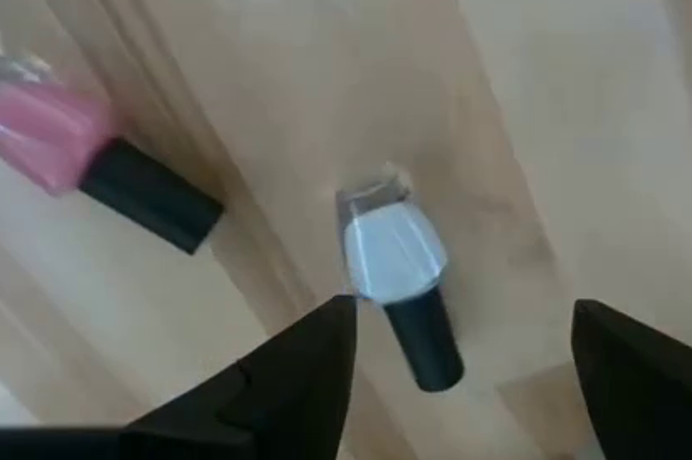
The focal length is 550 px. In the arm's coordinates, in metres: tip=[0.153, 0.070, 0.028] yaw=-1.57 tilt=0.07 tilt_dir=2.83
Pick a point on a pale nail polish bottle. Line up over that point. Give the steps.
Pale nail polish bottle: at (400, 279)
Going straight down, the gripper lands at: (455, 230)
Gap right in the image ≈ -0.014 m
Gap up in the image ≈ -0.005 m
Image right, in the arm's axes = (cos(yaw), sin(yaw)) = (cos(-1.57), sin(-1.57)) = (0.001, -1.000)
Image up, in the arm's axes = (-sin(yaw), cos(yaw)) = (1.000, 0.001)
Move = gap right × image right + gap up × image up = -0.014 × (0.001, -1.000) + (-0.005) × (1.000, 0.001) = (-0.005, 0.014) m
Goal = tip + move = (0.153, 0.070) + (-0.005, 0.014) = (0.148, 0.084) m
Distance to move = √((-0.005)² + 0.014²) = 0.015 m
Lined up to begin with (within 0.02 m)? 0.015 < 0.02, so yes
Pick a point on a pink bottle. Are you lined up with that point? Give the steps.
Pink bottle: at (61, 150)
Going straight down, the gripper lands at: (455, 230)
Gap right in the image ≈ -0.091 m
Gap up in the image ≈ 0.028 m
Image right, in the arm's axes = (cos(yaw), sin(yaw)) = (cos(-1.57), sin(-1.57)) = (0.001, -1.000)
Image up, in the arm's axes = (-sin(yaw), cos(yaw)) = (1.000, 0.001)
Move = gap right × image right + gap up × image up = -0.091 × (0.001, -1.000) + 0.028 × (1.000, 0.001) = (0.028, 0.091) m
Goal = tip + move = (0.153, 0.070) + (0.028, 0.091) = (0.181, 0.161) m
Distance to move = √(0.028² + 0.091²) = 0.095 m
Lined up (within 0.02 m)? 0.095 ≥ 0.02, so no
